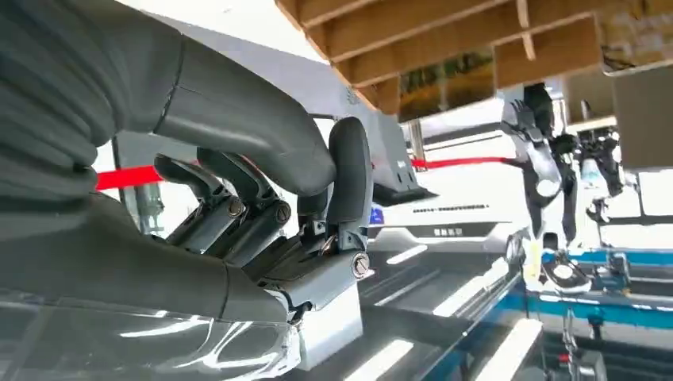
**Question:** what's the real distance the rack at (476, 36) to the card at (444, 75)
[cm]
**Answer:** Estimated: 2.5cm.

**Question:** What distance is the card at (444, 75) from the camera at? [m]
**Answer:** Approximately 0.188m.

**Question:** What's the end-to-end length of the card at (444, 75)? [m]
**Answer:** around 0.051m

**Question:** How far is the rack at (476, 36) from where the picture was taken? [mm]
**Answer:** Roughly 180mm from the viewpoint.

